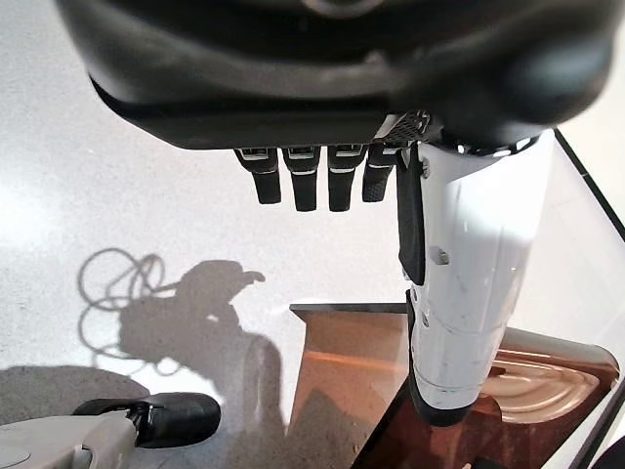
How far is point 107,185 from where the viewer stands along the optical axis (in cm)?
50.2

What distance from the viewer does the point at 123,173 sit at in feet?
1.701

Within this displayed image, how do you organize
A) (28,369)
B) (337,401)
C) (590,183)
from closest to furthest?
(28,369) < (337,401) < (590,183)

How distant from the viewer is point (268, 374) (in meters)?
0.503

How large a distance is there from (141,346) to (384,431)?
0.357m

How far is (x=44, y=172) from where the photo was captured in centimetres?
47.3

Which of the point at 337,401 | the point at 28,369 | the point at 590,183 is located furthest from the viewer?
the point at 590,183

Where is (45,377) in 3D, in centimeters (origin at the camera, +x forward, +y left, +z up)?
(39.0, 34.2, -18.3)

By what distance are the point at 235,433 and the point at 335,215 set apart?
0.428m

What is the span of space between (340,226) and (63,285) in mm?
474

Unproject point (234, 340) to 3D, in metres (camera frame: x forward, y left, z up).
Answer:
(0.501, 0.136, -0.175)

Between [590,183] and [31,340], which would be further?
[590,183]

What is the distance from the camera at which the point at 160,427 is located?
38.1 cm

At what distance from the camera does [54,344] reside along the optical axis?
0.405 m

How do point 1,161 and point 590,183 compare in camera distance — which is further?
point 590,183

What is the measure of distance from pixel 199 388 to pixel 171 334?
0.088m

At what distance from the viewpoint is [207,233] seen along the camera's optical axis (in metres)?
0.544

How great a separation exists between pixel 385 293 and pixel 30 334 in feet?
1.861

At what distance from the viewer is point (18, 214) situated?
1.444 ft

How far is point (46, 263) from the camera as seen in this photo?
1.421 ft

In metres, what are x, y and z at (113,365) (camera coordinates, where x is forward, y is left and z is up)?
(0.423, 0.277, -0.182)

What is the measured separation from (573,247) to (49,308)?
146.8cm

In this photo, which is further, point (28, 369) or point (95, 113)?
point (95, 113)
